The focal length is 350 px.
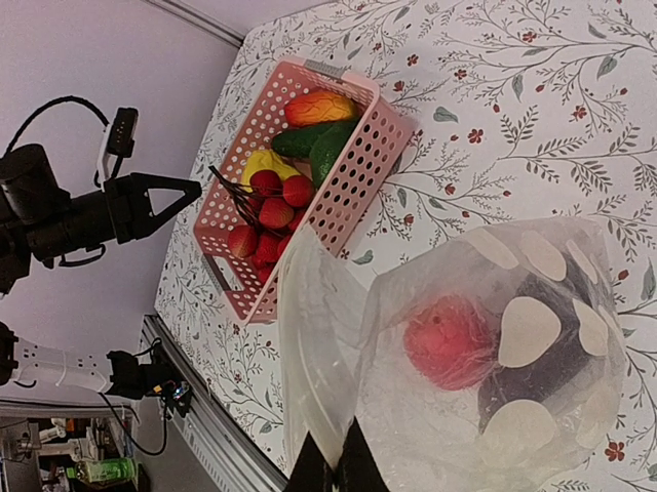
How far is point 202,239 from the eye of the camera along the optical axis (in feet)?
1.586

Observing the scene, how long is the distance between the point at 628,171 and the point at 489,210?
0.443 ft

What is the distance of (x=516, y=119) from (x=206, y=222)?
0.429 meters

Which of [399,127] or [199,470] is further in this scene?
[199,470]

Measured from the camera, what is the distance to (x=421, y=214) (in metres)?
0.343

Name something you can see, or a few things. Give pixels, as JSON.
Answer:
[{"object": "dark eggplant", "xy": [534, 379]}, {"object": "clear bag", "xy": [493, 338]}]

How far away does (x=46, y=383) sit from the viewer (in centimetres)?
62.5

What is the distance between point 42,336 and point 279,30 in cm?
86.8

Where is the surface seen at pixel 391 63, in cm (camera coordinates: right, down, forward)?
(7.8, -23.1, 40.1)

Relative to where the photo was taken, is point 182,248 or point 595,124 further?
point 182,248

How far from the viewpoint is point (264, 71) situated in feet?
1.992

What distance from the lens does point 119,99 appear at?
2.033 ft

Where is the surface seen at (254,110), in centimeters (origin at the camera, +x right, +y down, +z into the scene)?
(-10.3, -18.2, 44.5)

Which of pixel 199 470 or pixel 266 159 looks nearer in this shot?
pixel 266 159

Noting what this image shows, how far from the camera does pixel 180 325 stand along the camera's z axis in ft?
2.141

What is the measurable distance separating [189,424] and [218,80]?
0.770 metres

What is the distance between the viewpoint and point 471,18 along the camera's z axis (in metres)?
0.330

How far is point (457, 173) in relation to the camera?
0.322 meters
